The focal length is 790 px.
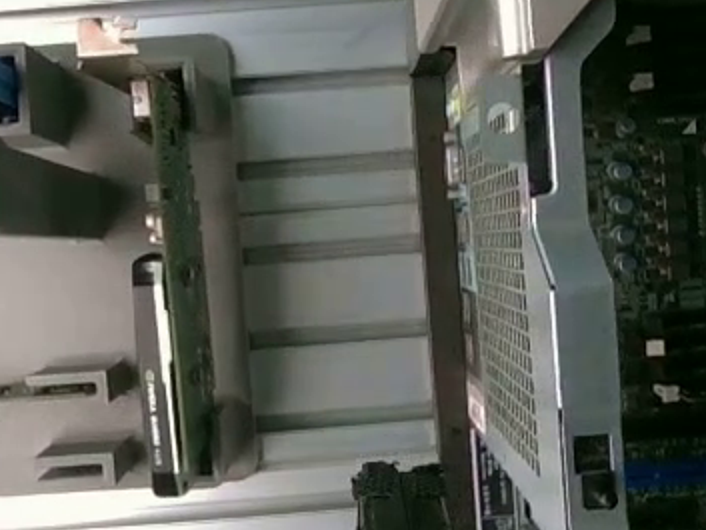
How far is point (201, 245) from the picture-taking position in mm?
345

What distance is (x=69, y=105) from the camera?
0.36 m

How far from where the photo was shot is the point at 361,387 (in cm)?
37.3

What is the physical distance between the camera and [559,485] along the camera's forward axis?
8.33 inches

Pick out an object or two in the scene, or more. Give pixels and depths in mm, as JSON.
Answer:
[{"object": "case wall", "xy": [519, 229], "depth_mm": 231}, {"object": "gpu", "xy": [173, 309], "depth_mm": 291}]

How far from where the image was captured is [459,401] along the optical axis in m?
0.36

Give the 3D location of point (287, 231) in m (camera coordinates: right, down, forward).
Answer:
(-0.031, -0.016, 0.371)

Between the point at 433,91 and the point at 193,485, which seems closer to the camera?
the point at 193,485

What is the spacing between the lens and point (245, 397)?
1.205 ft

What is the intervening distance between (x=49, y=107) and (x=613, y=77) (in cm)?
24.9

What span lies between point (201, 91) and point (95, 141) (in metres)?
0.06

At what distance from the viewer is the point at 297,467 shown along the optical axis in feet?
1.23

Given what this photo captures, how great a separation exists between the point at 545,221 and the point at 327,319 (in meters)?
0.17

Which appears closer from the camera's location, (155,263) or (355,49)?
(155,263)

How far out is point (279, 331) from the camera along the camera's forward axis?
37.2 cm

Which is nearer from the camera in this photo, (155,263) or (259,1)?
(155,263)

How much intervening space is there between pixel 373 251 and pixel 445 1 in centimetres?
14.8

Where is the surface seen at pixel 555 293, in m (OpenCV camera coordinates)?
(0.052, 0.007, 0.204)
